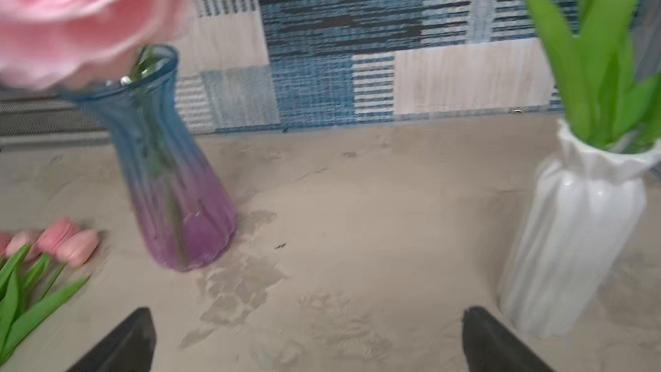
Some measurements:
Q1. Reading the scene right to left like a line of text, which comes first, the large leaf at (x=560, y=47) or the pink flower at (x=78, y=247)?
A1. the large leaf

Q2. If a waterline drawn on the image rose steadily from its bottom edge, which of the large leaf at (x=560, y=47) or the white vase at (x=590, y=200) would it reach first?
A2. the white vase

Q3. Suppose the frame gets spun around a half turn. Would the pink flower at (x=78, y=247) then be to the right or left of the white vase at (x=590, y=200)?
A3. right

